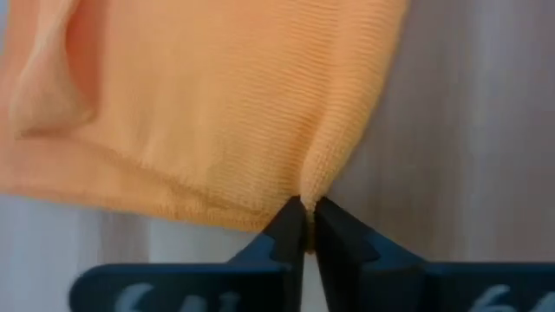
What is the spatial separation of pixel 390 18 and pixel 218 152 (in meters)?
0.082

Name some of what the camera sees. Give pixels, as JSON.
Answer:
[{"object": "cloth", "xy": [309, 223]}]

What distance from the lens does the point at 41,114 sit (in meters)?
0.133

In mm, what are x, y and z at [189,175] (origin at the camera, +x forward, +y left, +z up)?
(120, 39, -7)

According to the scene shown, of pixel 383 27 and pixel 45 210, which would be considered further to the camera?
pixel 45 210

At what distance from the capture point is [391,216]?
104mm

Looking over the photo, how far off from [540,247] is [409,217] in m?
0.041

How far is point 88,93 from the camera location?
0.132m

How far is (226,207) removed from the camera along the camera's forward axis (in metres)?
0.118

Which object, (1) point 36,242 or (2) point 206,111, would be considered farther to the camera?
(1) point 36,242

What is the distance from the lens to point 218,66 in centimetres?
11.6

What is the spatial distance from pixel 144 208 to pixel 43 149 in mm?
64

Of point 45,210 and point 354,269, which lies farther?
point 45,210

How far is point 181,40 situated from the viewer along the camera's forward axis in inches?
4.74

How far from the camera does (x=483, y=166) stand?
0.314ft

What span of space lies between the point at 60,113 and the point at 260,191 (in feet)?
0.343

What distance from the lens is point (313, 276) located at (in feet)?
0.364

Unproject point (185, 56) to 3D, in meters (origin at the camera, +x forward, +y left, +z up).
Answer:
(0.120, 0.041, 0.044)
